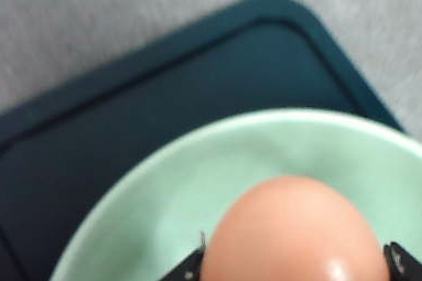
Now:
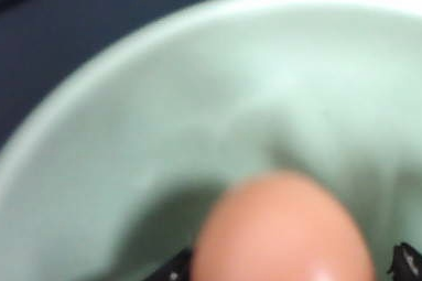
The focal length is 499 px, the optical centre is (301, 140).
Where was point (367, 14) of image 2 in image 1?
[316, 134]
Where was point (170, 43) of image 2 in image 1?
[179, 158]
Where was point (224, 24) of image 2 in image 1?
[217, 143]
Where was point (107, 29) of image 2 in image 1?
[127, 140]
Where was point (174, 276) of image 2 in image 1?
on the gripper
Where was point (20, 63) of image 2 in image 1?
[60, 168]
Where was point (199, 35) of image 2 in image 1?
[200, 152]
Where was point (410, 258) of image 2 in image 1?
on the gripper
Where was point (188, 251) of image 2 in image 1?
on the gripper
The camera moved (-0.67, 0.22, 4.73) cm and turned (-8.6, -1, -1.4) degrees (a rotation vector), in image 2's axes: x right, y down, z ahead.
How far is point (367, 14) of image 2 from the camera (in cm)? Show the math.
Match in image 1: (316, 134)
Lens distortion: small
With the camera's turn undone = (316, 134) rotated by (8.6, 1, 1.4) degrees = (326, 59)
Parallax in y = 59 − 14 = 45 px
Pixels from centre = 59 − 140 = -81 px
Depth = (focal length × move down − pixels from centre × move ahead) / parallax = (499 × 0.22 − (-81) × 4.73) / 45 = (109.78 − (-383.13)) / 45 = 492.91 / 45 = 11.0 cm
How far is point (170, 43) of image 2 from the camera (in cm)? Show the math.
Match in image 1: (179, 158)
Lens distortion: small
With the camera's turn undone = (179, 158) rotated by (8.6, 1, 1.4) degrees = (188, 80)
Parallax in y = 80 − 43 = 37 px
Pixels from centre = 80 − 140 = -60 px
Depth = (focal length × move down − pixels from centre × move ahead) / parallax = (499 × 0.22 − (-60) × 4.73) / 37 = (109.78 − (-283.8)) / 37 = 393.58 / 37 = 10.6 cm
